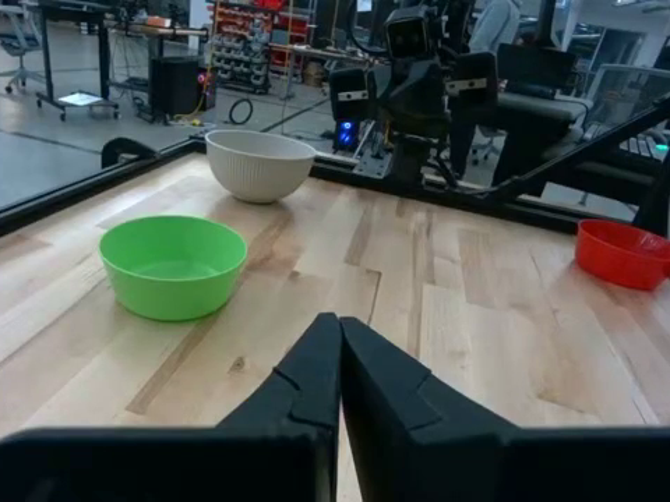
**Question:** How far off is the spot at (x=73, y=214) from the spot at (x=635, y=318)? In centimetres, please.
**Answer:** 63.4cm.

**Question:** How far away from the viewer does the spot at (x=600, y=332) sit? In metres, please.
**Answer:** 0.486m.

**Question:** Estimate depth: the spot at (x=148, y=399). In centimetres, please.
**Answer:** 27.4cm.

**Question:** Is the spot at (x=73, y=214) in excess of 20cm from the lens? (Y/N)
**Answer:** Y.

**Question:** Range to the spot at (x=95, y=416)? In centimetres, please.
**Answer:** 25.2cm.

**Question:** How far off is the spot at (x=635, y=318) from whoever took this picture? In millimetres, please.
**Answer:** 527mm.

